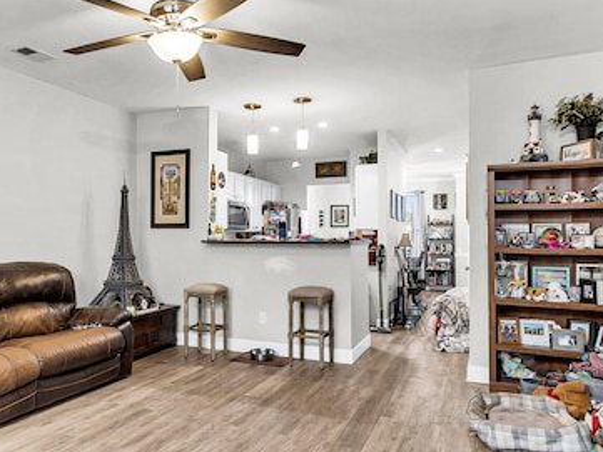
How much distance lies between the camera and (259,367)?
15.7 feet

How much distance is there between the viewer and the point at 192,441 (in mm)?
3026

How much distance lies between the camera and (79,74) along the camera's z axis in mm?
4348

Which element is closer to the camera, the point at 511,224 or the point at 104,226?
the point at 511,224

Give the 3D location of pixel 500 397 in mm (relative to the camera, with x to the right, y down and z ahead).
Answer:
(1294, 1139, 3614)

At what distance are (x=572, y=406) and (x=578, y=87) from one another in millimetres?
2364

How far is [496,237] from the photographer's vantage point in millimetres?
4311

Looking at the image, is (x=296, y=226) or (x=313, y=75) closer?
(x=313, y=75)

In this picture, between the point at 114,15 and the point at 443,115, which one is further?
the point at 443,115

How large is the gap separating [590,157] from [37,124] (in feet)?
14.8

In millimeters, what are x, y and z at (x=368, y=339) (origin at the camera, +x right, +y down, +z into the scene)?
(700, 1235, 5756)

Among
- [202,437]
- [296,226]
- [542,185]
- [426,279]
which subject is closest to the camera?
[202,437]

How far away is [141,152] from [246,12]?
10.1 ft

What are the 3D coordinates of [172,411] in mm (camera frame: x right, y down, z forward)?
(-901, 1288, 3515)

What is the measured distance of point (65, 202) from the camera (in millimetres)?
4831

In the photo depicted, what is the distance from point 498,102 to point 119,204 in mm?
3906

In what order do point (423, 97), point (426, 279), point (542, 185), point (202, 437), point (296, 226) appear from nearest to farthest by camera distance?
point (202, 437), point (542, 185), point (423, 97), point (296, 226), point (426, 279)

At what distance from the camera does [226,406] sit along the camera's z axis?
3.68 m

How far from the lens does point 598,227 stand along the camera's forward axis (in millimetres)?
4111

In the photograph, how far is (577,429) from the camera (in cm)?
307

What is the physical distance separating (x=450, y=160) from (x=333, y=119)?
394cm

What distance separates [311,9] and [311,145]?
4.86m

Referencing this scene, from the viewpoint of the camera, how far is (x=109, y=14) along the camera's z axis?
316 centimetres
